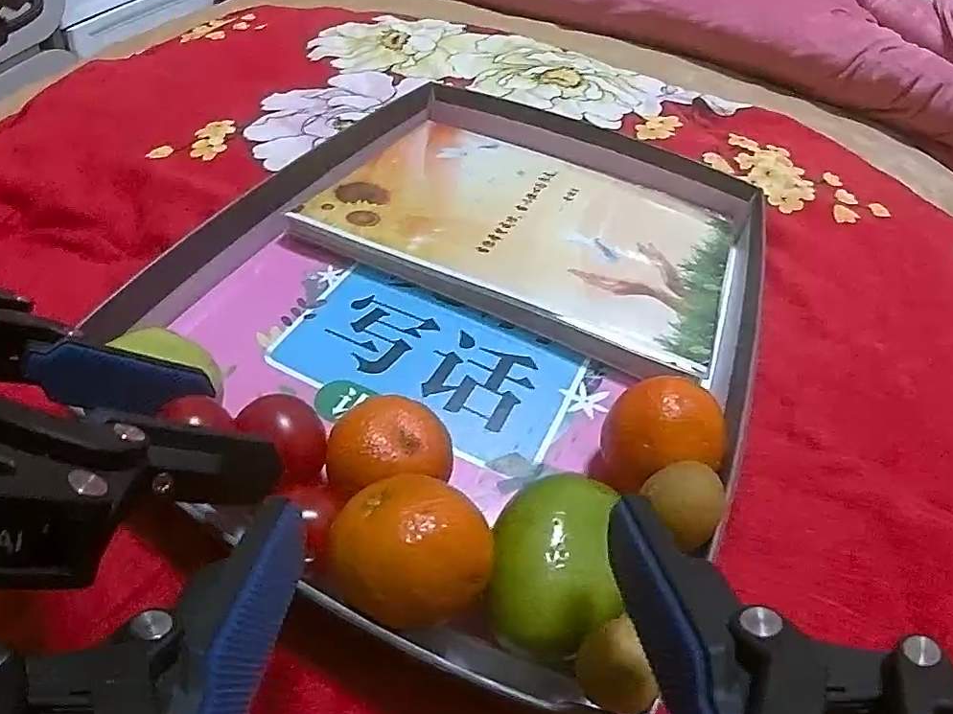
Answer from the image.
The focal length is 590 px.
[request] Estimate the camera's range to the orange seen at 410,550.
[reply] Maybe 13.2 cm.
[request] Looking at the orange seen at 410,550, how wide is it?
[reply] Maybe 4.1 cm.
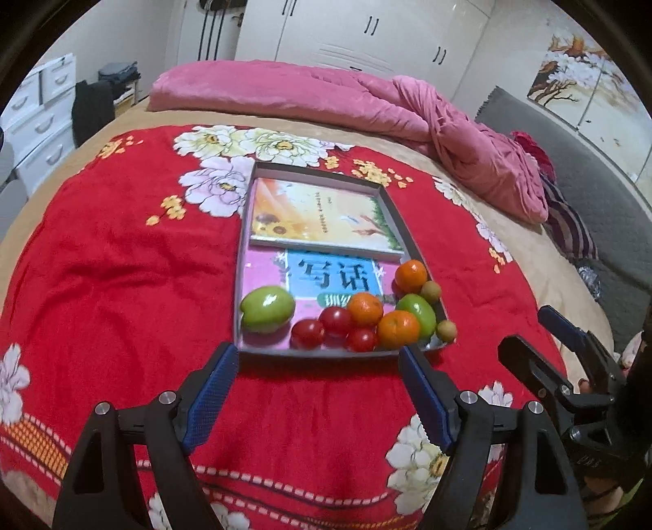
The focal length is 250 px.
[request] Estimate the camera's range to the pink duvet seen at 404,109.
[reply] Maybe 69.1 cm.
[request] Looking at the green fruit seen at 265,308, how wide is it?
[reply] Maybe 4.8 cm.
